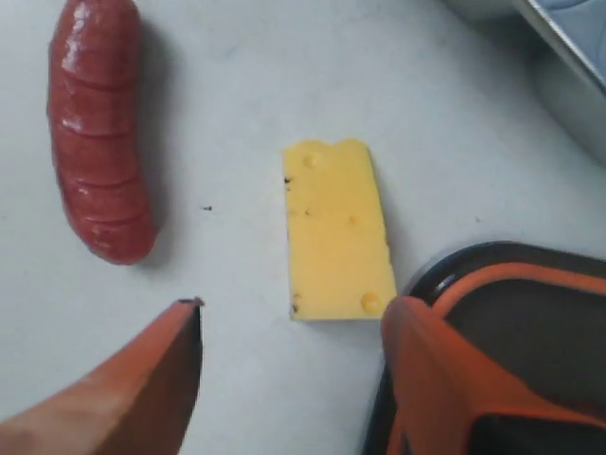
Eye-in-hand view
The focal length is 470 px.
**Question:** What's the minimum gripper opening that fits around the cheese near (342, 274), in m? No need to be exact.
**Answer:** Approximately 0.03 m.

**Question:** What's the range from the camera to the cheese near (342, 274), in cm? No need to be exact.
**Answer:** Approximately 15 cm.

